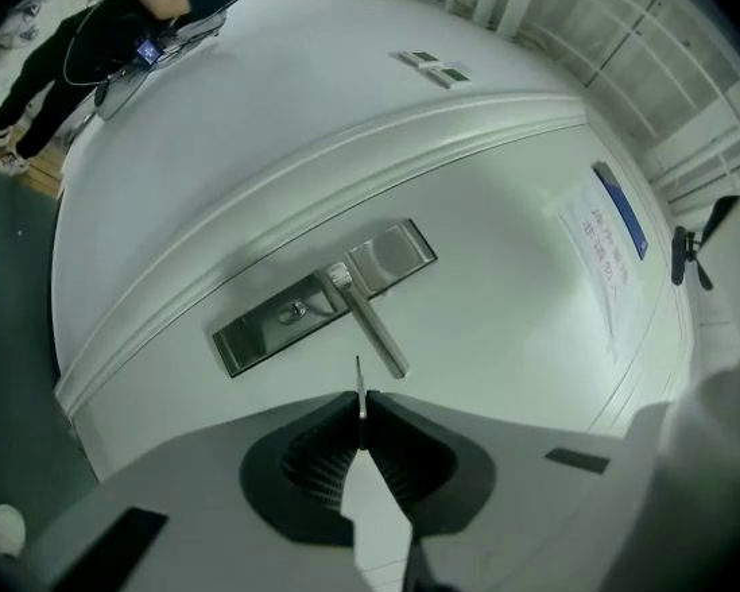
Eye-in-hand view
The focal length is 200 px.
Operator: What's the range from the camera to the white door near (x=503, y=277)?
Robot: 0.280 m.
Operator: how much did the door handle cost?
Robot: Can't tell the handle's price from a photo.
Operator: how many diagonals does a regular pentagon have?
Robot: A pentagon has five diagonals.
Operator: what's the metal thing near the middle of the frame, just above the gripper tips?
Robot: a door handle with its plate
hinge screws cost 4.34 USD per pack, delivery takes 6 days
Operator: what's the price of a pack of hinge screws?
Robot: 4.34 USD per pack
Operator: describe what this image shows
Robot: A gripper is pointed at a metal handle on a white door with a paper sign on it, and a person in dark clothes is partly visible at the top left.
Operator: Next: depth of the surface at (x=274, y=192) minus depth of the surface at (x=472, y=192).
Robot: -0.039 m.
